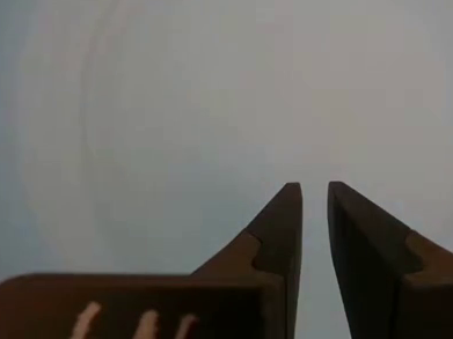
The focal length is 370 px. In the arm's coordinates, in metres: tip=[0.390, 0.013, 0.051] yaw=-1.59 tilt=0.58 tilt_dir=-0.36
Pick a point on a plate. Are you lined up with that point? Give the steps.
Plate: at (251, 61)
Spot straight below the gripper: (276, 198)
Gap right in the image ~ -0.011 m
Gap up in the image ~ 0.060 m
Image right, in the arm's axes = (cos(yaw), sin(yaw)) = (cos(-1.59), sin(-1.59)) = (-0.019, -1.000)
Image up, in the arm's axes = (-sin(yaw), cos(yaw)) = (1.000, -0.019)
Move = gap right * image right + gap up * image up = -0.011 * (-0.019, -1.000) + 0.060 * (1.000, -0.019) = (0.060, 0.010) m
Target = tip + move = (0.390, 0.013) + (0.060, 0.010) = (0.450, 0.023) m
Distance to move = sqrt(0.060**2 + 0.010**2) = 0.061 m
Lined up (within 0.02 m)? 0.061 >= 0.02, so no
